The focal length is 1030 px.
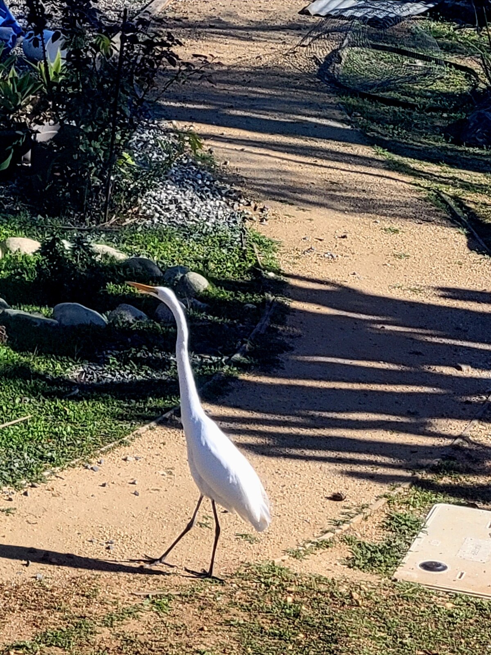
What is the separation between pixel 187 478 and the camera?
5859mm

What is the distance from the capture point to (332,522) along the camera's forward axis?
18.2ft

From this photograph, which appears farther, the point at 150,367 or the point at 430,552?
the point at 150,367

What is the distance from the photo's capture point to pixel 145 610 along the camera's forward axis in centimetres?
446

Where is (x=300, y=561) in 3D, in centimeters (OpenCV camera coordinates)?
(27, 115, 508)

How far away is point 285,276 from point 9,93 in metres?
3.43

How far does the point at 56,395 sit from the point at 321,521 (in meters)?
2.01

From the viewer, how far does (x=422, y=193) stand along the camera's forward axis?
37.4 ft

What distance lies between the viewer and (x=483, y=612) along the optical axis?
4.69 metres

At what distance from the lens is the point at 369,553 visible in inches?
206

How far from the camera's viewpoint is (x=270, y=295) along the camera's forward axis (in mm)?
8367

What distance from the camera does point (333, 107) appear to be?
45.7 ft

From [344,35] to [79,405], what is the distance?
1113cm

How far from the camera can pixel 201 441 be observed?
15.7 ft

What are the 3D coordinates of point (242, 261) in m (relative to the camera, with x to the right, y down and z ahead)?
(-0.03, -0.57, 8.95)

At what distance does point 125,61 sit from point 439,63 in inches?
337

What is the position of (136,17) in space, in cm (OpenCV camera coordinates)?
(-98, -280, 937)

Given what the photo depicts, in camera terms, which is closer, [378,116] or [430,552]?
[430,552]

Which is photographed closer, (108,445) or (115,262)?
(108,445)

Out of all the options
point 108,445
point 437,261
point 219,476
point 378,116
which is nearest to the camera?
point 219,476

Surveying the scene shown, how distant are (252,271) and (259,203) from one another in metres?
1.91

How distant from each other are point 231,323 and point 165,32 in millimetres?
7864

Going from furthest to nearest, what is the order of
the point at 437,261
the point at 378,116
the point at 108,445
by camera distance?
the point at 378,116 → the point at 437,261 → the point at 108,445
